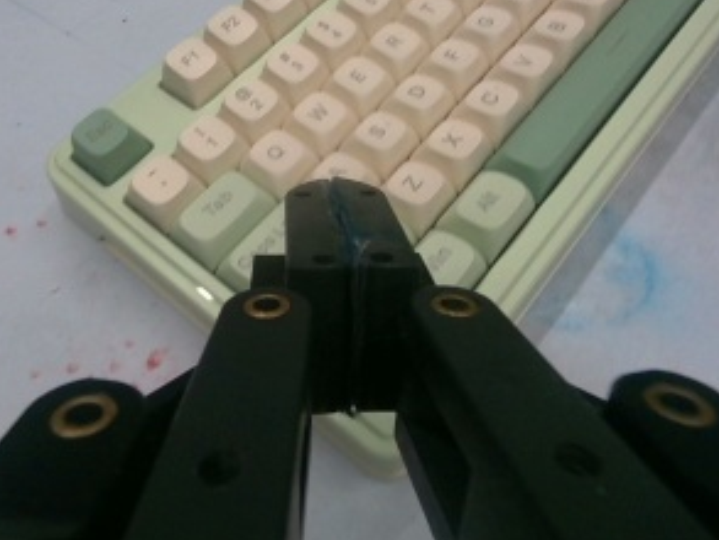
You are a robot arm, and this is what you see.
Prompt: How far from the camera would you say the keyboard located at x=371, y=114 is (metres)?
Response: 0.158 metres.

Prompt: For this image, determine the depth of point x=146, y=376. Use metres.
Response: 0.153 metres.

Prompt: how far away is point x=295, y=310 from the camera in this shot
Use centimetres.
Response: 7.8 centimetres.

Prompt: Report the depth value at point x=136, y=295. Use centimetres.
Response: 16.7 centimetres.

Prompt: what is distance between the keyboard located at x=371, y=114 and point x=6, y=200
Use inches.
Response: 5.7 inches.

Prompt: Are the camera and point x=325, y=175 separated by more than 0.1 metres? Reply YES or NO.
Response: YES.

